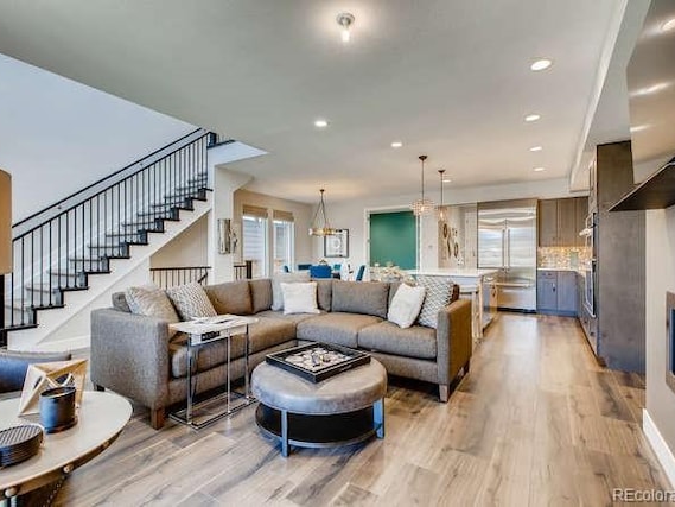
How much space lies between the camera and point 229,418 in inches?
99.6

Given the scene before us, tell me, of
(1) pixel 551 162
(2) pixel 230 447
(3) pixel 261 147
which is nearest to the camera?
(2) pixel 230 447

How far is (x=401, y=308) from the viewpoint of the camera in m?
3.41

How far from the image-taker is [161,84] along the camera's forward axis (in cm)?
302

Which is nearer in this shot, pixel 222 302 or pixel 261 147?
pixel 222 302

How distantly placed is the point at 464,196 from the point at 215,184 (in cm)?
530

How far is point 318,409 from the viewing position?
2013 mm

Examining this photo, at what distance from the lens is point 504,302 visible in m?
7.34

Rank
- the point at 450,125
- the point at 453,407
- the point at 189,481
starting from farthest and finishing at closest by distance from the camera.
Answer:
the point at 450,125 → the point at 453,407 → the point at 189,481

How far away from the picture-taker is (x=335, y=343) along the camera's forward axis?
11.2ft

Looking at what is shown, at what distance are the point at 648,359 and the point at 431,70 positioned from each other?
253 cm

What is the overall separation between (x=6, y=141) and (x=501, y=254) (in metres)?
8.38

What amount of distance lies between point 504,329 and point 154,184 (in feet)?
20.9

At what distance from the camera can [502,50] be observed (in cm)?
259

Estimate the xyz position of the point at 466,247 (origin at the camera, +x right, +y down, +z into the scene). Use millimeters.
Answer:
(2910, -133, 8111)

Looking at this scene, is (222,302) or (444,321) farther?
(222,302)

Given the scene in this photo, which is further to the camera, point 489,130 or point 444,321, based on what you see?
point 489,130

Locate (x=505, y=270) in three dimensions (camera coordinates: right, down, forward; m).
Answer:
(3.42, 0.34, 7.35)

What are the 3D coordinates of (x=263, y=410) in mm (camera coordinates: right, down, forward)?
(-525, 1111, 2485)

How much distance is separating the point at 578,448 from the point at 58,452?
2.70 meters

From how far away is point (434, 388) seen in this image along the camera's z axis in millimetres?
3189

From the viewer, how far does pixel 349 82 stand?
3.03 metres

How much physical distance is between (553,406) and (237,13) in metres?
3.59
